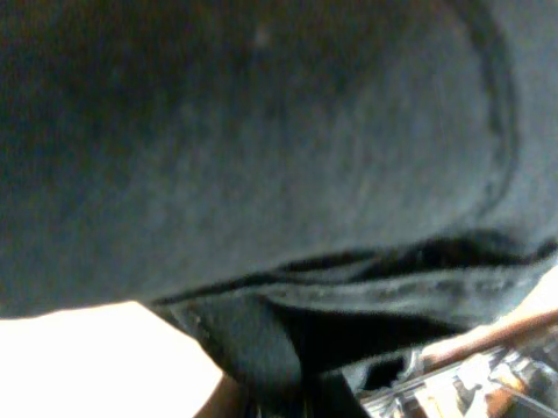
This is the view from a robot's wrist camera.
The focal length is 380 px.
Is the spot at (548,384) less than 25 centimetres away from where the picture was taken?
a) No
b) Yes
a
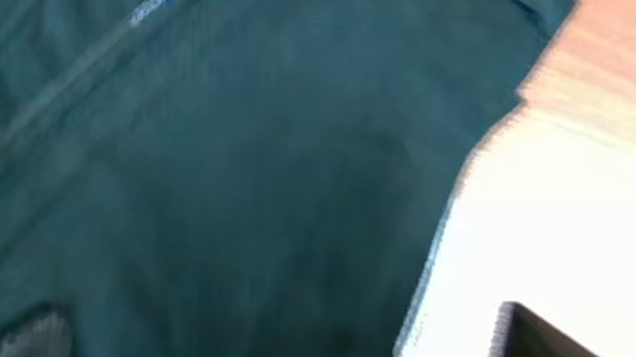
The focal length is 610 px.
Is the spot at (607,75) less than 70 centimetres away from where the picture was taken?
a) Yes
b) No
a
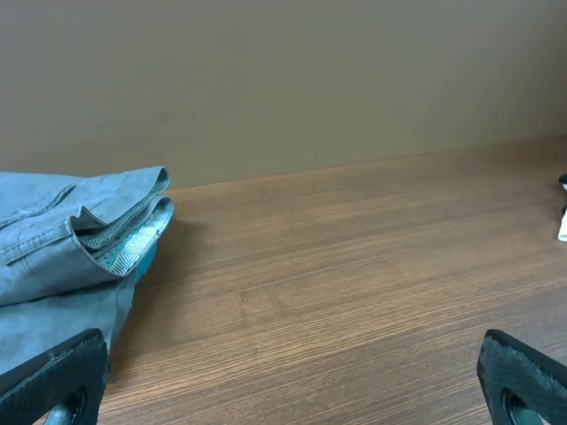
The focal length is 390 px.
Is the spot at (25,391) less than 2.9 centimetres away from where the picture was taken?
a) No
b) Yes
a
